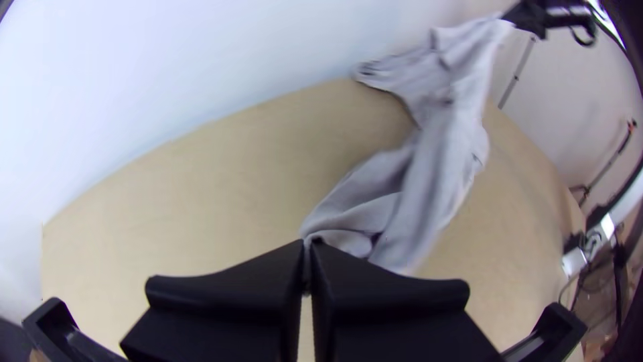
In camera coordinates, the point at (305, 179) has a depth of 33.0 centimeters.
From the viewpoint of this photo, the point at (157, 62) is 26.8 centimeters away.
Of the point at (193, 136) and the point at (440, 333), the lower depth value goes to the point at (440, 333).
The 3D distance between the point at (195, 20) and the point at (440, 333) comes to 40.8 centimeters.
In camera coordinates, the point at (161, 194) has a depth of 30.7 centimeters.
